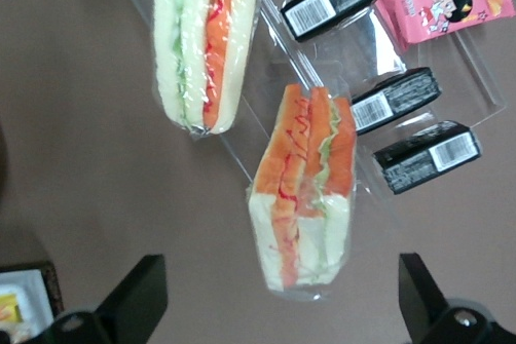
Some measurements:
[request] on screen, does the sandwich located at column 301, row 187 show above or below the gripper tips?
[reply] above
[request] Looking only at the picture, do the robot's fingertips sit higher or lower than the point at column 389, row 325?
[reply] higher
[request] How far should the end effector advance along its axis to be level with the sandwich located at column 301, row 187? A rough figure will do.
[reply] 0.04 m
